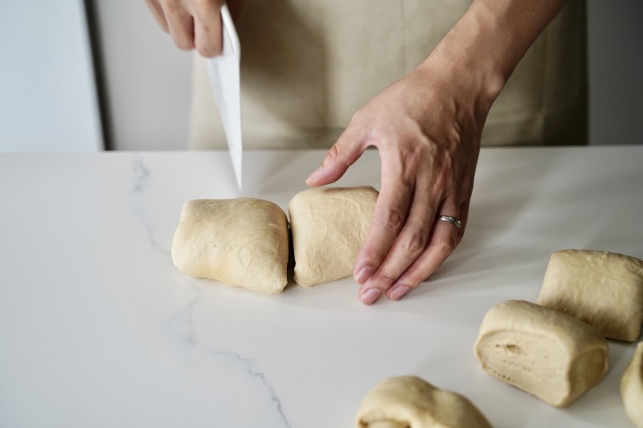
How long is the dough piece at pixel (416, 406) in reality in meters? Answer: 0.072 meters
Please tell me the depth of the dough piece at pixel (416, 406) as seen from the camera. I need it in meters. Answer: 0.543 meters
